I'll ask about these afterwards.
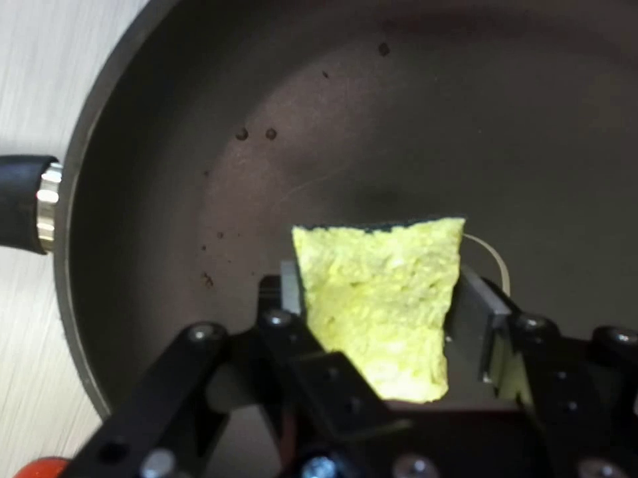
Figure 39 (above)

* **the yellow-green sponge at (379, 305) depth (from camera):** 15.2 cm
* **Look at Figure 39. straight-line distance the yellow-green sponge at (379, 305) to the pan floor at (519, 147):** 10.0 cm
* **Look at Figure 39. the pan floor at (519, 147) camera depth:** 20.5 cm
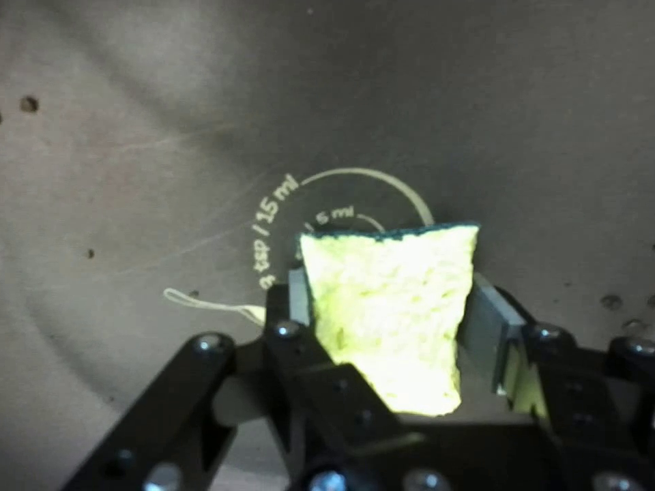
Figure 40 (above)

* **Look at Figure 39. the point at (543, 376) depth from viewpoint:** 9.6 cm
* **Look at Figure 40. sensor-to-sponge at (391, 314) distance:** 15.0 cm
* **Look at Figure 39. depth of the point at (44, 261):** 25.0 cm
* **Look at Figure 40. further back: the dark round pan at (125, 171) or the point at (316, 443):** the dark round pan at (125, 171)
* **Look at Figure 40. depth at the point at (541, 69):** 14.2 cm
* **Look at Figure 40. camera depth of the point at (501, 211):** 16.1 cm
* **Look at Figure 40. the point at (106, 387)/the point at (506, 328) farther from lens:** the point at (106, 387)
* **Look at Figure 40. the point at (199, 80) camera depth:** 13.8 cm
